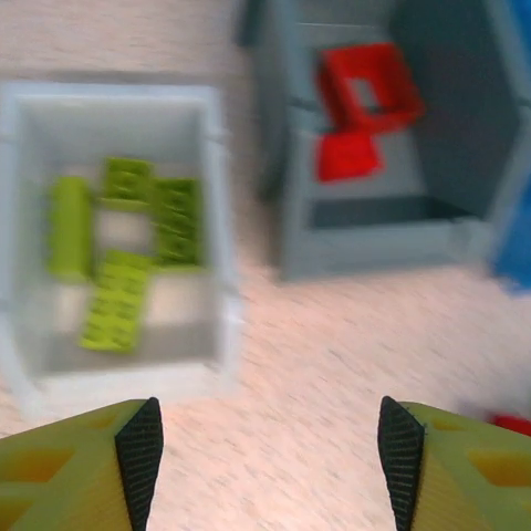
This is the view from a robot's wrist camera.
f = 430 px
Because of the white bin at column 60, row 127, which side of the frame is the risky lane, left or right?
left
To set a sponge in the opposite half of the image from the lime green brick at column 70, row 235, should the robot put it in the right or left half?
right
